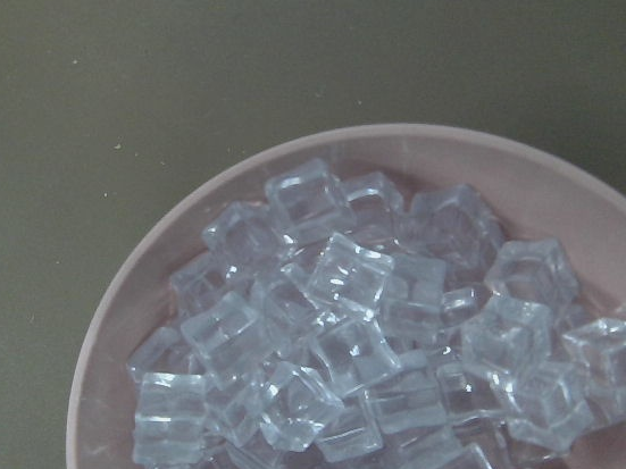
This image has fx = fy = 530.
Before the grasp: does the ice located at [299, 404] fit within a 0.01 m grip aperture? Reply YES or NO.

NO

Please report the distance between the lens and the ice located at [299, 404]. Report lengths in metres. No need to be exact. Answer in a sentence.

The distance from the camera to the ice located at [299, 404] comes out to 0.19 m.

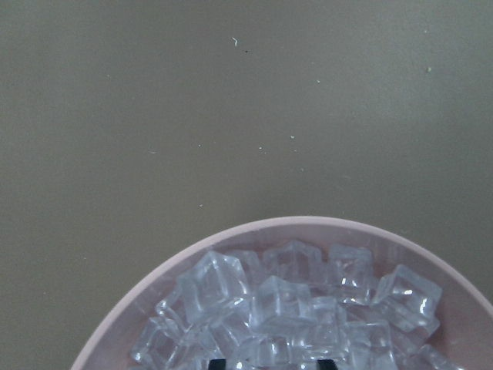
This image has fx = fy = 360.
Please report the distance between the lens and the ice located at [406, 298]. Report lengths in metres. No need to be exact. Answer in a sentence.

The distance from the camera to the ice located at [406, 298] comes out to 0.16 m.

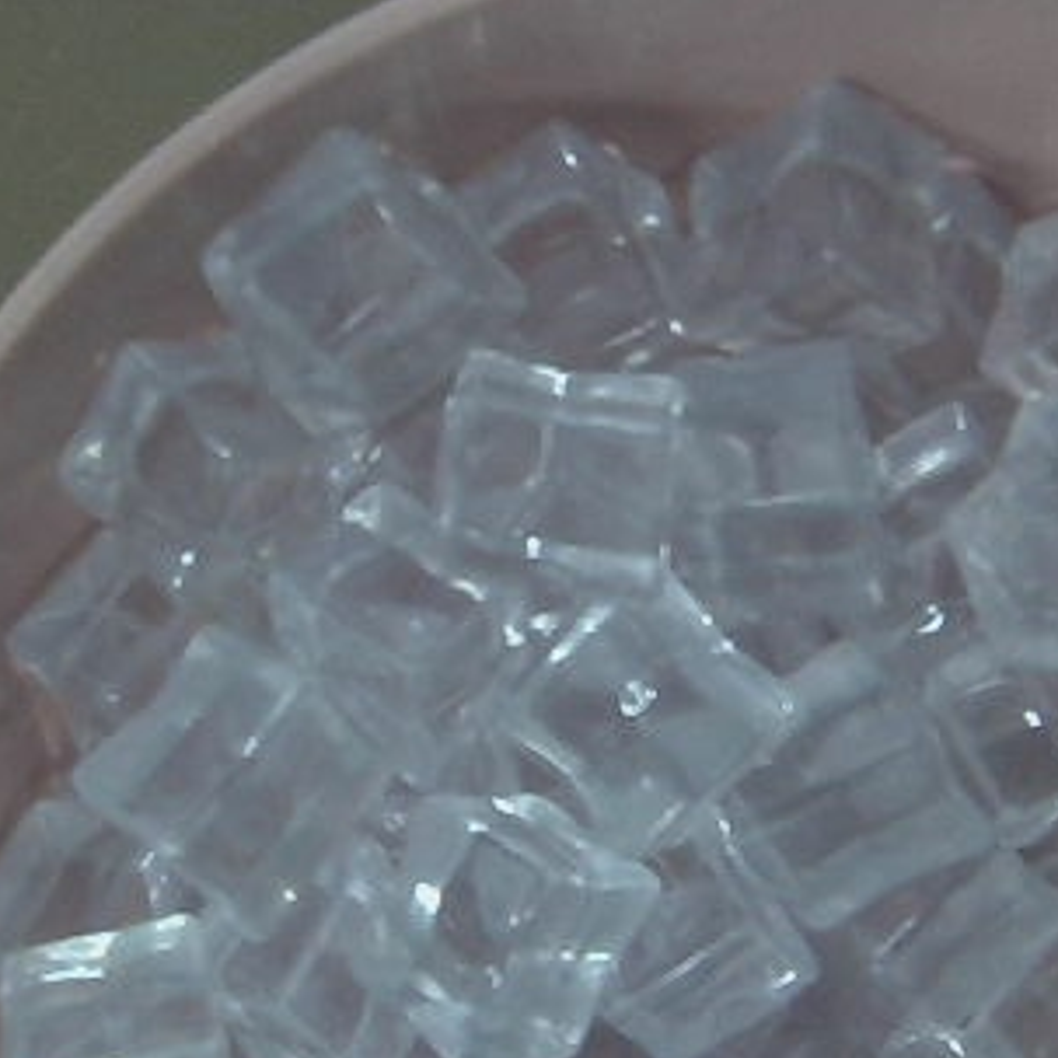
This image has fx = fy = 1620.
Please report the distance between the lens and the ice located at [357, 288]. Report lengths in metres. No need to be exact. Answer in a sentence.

The distance from the camera to the ice located at [357, 288] comes out to 0.16 m.

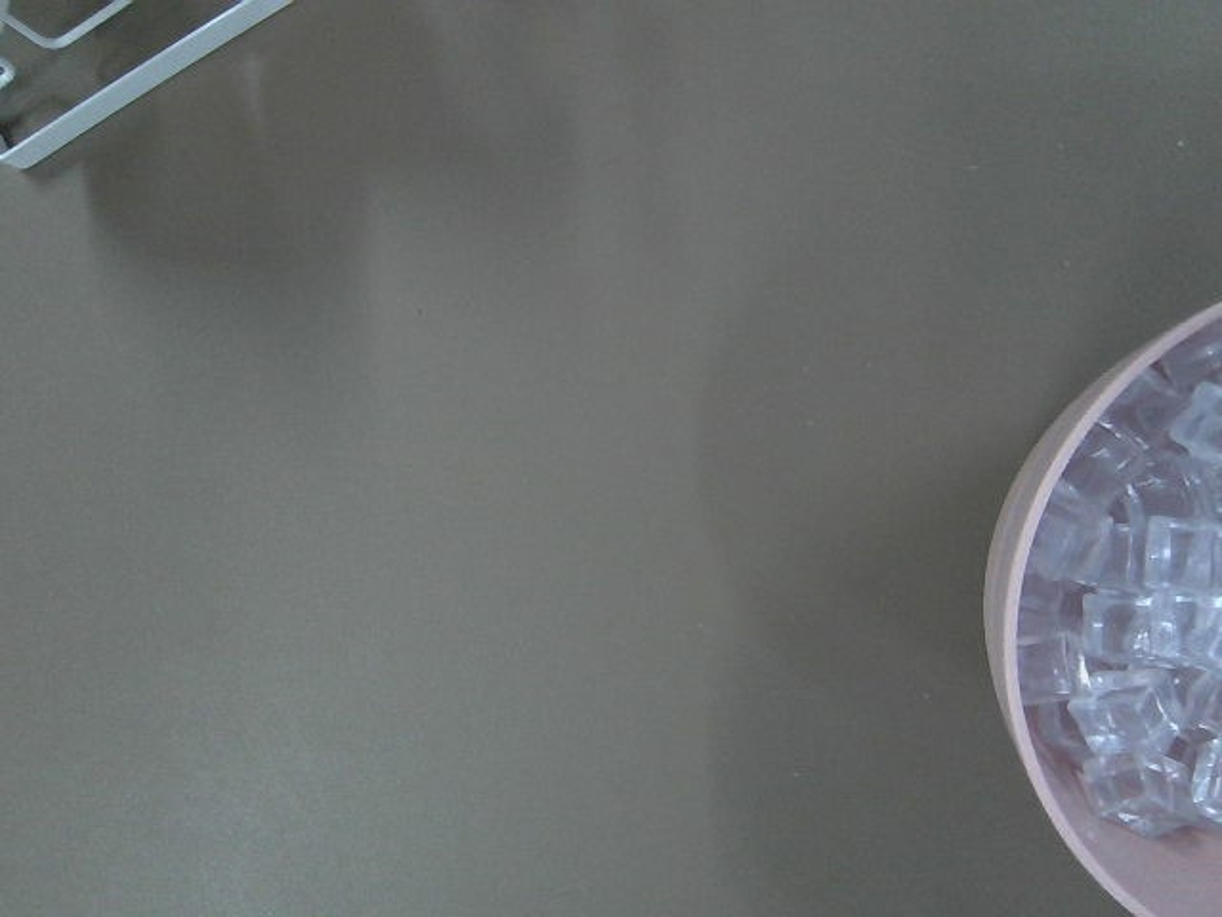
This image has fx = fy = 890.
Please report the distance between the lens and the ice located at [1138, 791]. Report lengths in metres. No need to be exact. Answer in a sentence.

The distance from the camera to the ice located at [1138, 791] comes out to 0.29 m.

